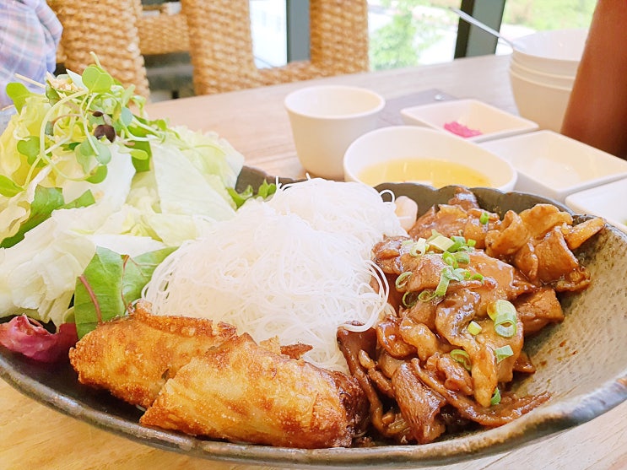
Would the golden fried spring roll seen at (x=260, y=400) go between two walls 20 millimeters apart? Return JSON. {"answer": false}
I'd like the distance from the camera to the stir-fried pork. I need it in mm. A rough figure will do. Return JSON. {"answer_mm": 310}
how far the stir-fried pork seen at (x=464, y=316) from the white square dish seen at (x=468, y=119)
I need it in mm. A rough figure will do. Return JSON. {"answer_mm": 267}
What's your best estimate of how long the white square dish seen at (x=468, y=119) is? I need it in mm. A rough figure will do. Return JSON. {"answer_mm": 92}
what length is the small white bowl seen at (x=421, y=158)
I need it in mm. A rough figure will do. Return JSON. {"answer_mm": 97}
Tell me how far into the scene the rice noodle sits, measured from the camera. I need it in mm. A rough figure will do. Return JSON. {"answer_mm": 344}
